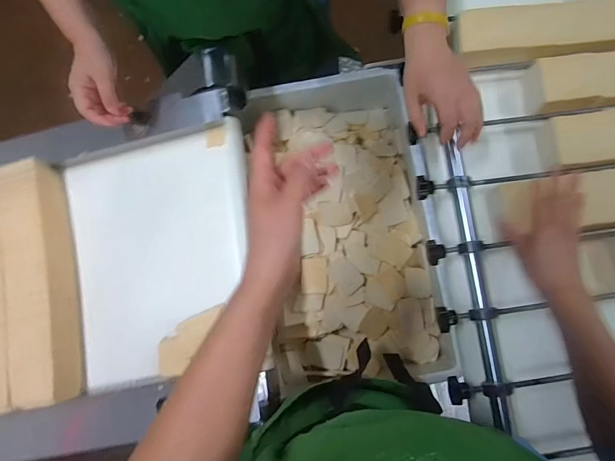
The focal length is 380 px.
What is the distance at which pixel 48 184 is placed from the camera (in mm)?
692

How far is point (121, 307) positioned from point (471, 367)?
0.574 meters

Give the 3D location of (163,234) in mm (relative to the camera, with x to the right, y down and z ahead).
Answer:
(-249, 7, 700)

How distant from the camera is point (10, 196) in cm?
68.5

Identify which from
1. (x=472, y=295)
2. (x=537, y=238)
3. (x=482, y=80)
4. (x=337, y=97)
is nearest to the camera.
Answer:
(x=537, y=238)

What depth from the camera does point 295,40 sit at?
78.9 centimetres

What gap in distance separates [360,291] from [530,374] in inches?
13.67

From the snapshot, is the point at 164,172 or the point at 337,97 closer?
the point at 164,172

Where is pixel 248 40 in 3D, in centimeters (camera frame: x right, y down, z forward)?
(-10.4, -34.8, 71.3)

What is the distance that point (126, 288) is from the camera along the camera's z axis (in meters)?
0.690

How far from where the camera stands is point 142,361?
679 mm

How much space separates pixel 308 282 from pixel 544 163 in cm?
48.7

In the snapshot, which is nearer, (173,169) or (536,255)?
(536,255)

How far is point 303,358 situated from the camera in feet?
2.734

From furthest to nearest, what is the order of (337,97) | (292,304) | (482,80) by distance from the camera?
(337,97)
(292,304)
(482,80)

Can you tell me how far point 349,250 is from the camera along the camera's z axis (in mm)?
832

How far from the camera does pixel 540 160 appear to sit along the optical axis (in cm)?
57.1

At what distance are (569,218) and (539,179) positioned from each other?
6.6 centimetres

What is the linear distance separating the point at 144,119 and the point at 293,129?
31.6cm

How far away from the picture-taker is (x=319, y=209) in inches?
32.18

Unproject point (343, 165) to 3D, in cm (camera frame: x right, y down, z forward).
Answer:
(7.9, -13.7, 80.3)

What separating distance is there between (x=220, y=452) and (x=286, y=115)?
2.403 feet
